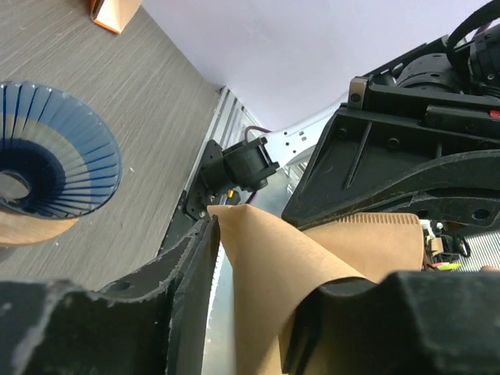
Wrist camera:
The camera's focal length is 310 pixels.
Prompt: Ignoring left-right and up-down, how far ahead of the fingers along the tool axis is the filter?
Response: Approx. 9.3 cm.

Prompt: Estimate how far the filter sits to the left or right of the gripper tips.
Response: 14.4 cm to the left.

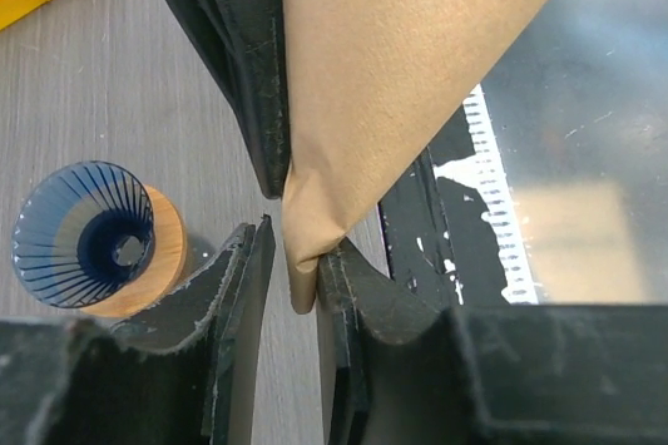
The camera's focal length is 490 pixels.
Prompt: Ignoring left-right and up-down, how far ahead of the fingers along the tool axis is the dark blue ribbed dripper?
Response: Approx. 11.2 cm.

Prompt: Estimate how far the dark blue ribbed dripper sits to the left or right of the gripper tips.
Response: 15.5 cm to the left.

